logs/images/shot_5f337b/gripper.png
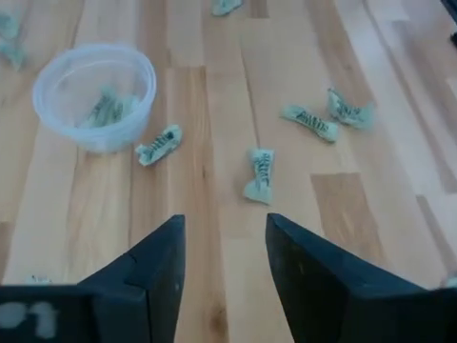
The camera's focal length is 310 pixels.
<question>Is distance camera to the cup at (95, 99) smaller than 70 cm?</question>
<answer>Yes.</answer>
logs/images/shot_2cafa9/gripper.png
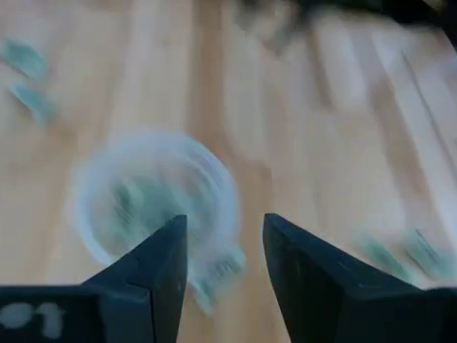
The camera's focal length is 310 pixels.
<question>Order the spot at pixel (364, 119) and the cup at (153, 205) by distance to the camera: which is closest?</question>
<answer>The cup at (153, 205).</answer>
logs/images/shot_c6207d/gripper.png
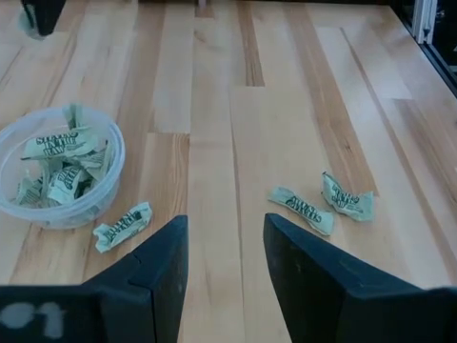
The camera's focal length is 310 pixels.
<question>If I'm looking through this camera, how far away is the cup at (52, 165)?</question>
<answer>~23.3 cm.</answer>
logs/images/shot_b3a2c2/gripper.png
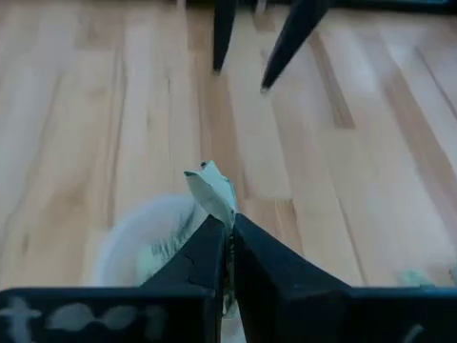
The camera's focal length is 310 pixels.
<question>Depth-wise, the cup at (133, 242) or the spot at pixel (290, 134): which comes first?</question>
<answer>The cup at (133, 242).</answer>
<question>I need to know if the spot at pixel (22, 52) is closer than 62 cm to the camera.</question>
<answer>Yes.</answer>
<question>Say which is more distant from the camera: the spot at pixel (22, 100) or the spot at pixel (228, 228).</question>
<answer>The spot at pixel (22, 100).</answer>
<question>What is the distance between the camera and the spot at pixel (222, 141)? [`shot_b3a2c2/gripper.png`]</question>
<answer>~30.4 cm.</answer>
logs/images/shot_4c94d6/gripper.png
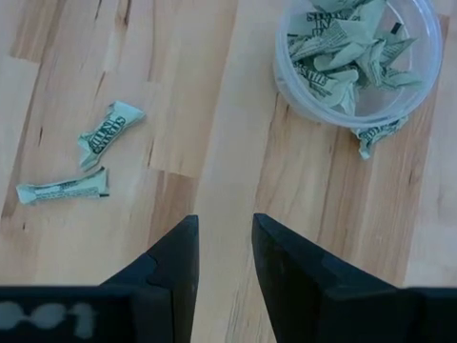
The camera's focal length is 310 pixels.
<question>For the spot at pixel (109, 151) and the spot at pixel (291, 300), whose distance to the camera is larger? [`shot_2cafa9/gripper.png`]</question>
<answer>The spot at pixel (109, 151).</answer>
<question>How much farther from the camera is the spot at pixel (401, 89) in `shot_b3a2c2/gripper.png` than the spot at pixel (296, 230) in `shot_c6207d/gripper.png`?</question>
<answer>29.6 cm.</answer>
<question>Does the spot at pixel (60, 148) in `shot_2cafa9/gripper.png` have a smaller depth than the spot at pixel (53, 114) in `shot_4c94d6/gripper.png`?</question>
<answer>No.</answer>
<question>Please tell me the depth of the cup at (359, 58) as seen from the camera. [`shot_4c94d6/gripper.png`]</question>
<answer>~20.0 cm.</answer>
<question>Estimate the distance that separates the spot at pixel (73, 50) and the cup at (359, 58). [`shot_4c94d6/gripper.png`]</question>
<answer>~19.6 cm.</answer>
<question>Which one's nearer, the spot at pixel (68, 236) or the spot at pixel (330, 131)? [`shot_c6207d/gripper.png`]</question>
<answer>The spot at pixel (68, 236).</answer>
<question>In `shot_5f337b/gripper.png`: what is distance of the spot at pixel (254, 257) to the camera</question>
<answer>~25.2 cm.</answer>
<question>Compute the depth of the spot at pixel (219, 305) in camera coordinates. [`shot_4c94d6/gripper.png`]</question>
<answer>~22.5 cm.</answer>
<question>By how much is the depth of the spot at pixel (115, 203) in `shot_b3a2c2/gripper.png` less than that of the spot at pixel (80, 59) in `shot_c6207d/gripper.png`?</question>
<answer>12.7 cm.</answer>
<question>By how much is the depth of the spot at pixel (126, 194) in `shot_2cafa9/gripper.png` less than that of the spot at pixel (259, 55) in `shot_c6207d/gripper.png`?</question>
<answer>19.1 cm.</answer>
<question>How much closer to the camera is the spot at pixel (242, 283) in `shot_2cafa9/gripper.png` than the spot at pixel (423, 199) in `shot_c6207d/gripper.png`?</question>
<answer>6.4 cm.</answer>
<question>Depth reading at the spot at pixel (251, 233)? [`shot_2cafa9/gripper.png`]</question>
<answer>~26.1 cm.</answer>
